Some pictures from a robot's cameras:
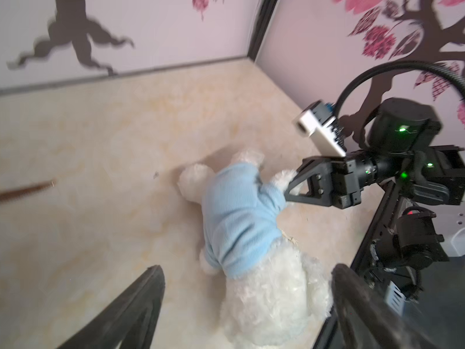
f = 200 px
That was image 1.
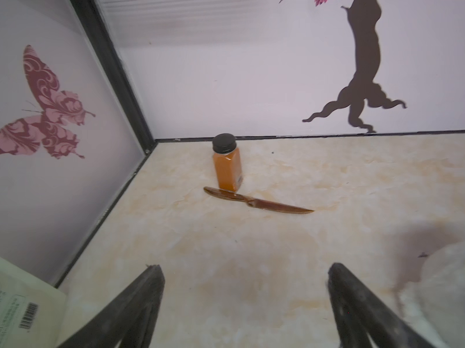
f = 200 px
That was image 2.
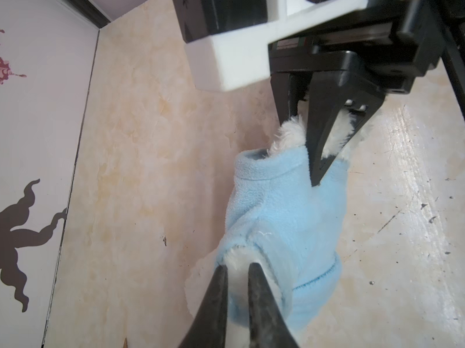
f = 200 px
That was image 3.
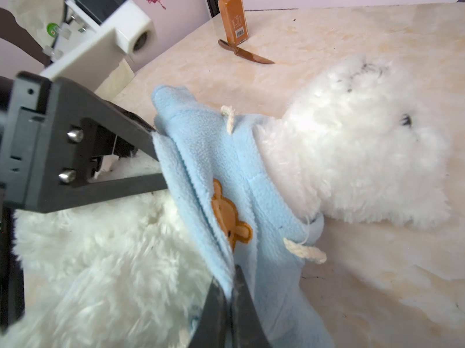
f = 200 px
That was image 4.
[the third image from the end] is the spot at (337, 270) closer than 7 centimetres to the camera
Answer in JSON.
{"result": false}
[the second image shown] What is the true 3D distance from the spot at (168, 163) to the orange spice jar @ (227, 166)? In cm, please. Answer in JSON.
{"result_cm": 21.1}
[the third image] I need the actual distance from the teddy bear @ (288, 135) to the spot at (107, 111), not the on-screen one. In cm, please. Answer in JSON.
{"result_cm": 50.9}
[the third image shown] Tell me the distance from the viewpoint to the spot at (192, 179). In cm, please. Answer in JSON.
{"result_cm": 34.0}
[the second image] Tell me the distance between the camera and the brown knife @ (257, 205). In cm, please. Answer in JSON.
{"result_cm": 36.7}
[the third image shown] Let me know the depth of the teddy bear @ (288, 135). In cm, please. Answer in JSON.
{"result_cm": 13.9}
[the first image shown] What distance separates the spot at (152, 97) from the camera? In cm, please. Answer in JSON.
{"result_cm": 52.5}
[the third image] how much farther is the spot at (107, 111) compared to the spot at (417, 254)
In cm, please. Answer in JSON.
{"result_cm": 27.8}
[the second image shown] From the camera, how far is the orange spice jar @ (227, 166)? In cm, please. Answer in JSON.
{"result_cm": 35.4}
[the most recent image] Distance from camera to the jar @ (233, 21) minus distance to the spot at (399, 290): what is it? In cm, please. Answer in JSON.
{"result_cm": 27.4}
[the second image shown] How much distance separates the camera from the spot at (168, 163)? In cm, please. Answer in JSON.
{"result_cm": 50.0}
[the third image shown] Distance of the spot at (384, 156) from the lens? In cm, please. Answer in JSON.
{"result_cm": 23.3}
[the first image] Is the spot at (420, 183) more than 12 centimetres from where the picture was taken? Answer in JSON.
{"result": true}
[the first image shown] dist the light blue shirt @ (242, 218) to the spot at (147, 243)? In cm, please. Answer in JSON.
{"result_cm": 18.7}
